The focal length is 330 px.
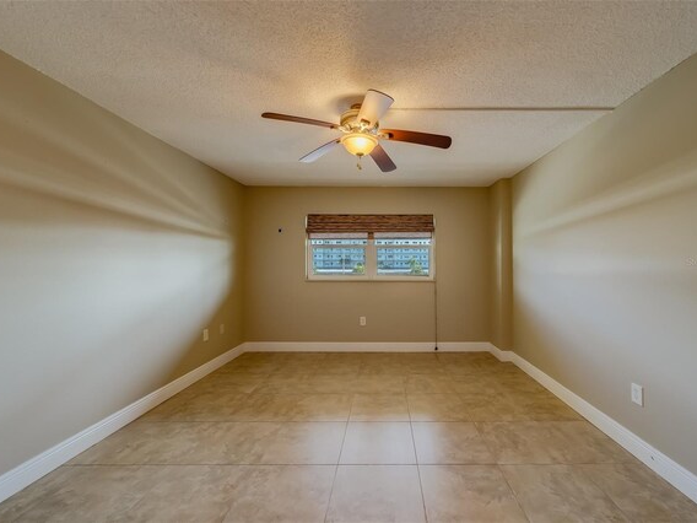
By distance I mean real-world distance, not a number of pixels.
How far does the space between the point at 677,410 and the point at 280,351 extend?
12.2 feet

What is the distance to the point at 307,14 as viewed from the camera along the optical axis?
1366 millimetres

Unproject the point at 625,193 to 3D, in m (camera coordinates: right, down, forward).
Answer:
(1.77, -0.44, 2.16)

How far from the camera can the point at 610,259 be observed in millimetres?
2298

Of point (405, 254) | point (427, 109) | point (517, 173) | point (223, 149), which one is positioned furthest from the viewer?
point (405, 254)

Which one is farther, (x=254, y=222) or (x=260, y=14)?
(x=254, y=222)

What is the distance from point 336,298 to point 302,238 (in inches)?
37.1

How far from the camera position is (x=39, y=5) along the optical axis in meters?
1.31

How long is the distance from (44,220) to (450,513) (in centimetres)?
263

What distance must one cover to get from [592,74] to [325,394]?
2945mm

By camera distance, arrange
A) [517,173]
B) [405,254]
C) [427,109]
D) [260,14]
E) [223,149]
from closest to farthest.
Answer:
[260,14]
[427,109]
[223,149]
[517,173]
[405,254]

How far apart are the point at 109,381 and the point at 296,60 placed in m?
2.39

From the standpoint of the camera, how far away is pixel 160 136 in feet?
8.76

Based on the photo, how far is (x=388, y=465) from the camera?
1.92 metres

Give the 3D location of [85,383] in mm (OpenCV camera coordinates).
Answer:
(-1678, 778, 2015)

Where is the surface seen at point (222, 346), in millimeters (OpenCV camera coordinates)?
(-1499, 1013, 3813)

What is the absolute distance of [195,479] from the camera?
5.86ft

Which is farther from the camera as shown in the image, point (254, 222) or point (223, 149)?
point (254, 222)

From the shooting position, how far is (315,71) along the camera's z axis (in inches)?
69.6

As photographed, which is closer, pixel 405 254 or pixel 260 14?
pixel 260 14

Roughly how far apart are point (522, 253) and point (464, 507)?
111 inches

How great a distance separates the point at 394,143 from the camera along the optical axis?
9.35ft

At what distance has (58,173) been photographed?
1865 mm
